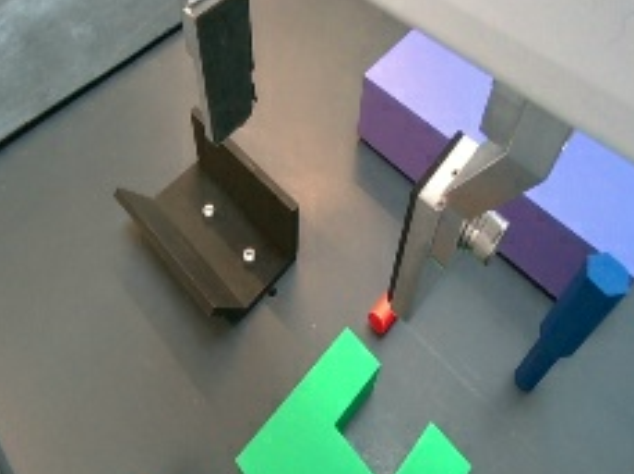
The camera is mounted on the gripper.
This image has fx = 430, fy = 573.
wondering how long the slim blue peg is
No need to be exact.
Roughly 96 mm at its longest.
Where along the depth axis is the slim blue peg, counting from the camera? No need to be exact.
I'd say 225 mm.
